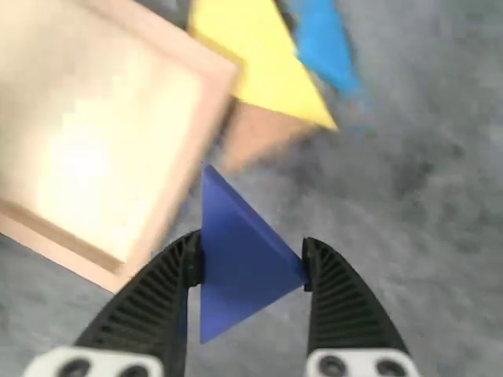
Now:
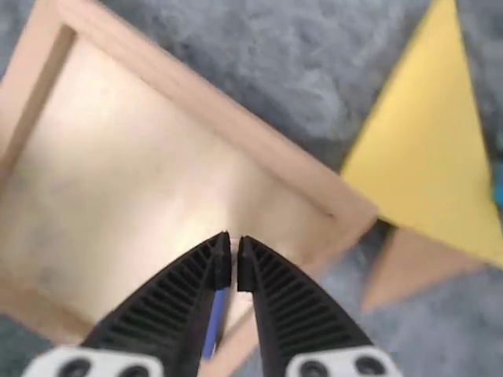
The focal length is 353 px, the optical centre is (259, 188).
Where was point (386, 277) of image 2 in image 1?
[239, 150]
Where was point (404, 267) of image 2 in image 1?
[252, 140]
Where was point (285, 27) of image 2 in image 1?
out of view
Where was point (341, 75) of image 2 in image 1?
out of view
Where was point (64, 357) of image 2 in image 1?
on the gripper
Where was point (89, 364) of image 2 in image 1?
on the gripper
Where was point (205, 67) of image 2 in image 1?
out of view
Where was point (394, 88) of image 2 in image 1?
out of view
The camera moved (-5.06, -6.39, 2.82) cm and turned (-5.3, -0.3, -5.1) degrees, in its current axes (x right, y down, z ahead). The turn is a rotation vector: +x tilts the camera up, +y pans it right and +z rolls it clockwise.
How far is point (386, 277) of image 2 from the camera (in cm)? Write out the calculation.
Match in image 1: (239, 150)
Lens distortion: small
With the camera's turn undone = (239, 150) rotated by (5.3, 0.3, 5.1) degrees = (246, 115)
Parallax in y = 115 - 277 = -162 px
Pixels from centre = 115 - 188 = -73 px
Depth = (focal length * move down - pixels from centre * move ahead) / parallax = (353 * (-6.39) - (-73) * 2.82) / (-162) = (-2255.67 - (-205.86)) / (-162) = -2049.81 / (-162) = 12.7 cm
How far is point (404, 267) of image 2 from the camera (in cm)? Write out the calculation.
Match in image 1: (252, 140)
Lens distortion: small
With the camera's turn undone = (252, 140) rotated by (5.3, 0.3, 5.1) degrees = (260, 106)
Parallax in y = 106 - 267 = -161 px
Pixels from centre = 106 - 188 = -82 px
Depth = (focal length * move down - pixels from centre * move ahead) / parallax = (353 * (-6.39) - (-82) * 2.82) / (-161) = (-2255.67 - (-231.24)) / (-161) = -2024.43 / (-161) = 12.6 cm
